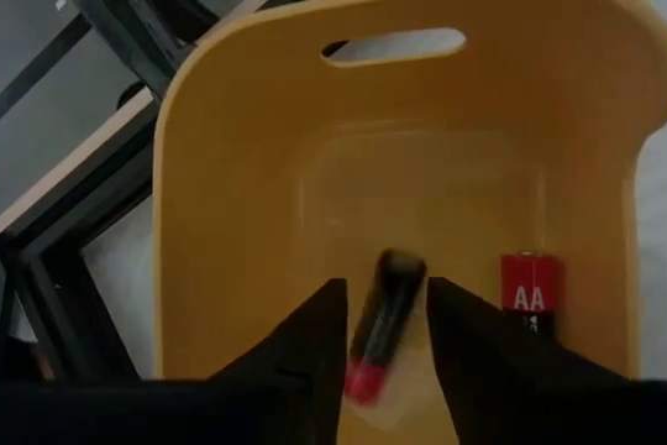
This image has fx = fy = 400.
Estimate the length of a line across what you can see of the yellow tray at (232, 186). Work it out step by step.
True size ≈ 10.3 cm
Edges: (156, 188), (631, 187)
Size in pixels = √((631 - 156)² + (188 - 187)²) = 475 px
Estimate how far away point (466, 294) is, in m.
0.093
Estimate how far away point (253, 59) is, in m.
0.093
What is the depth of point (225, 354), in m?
0.110
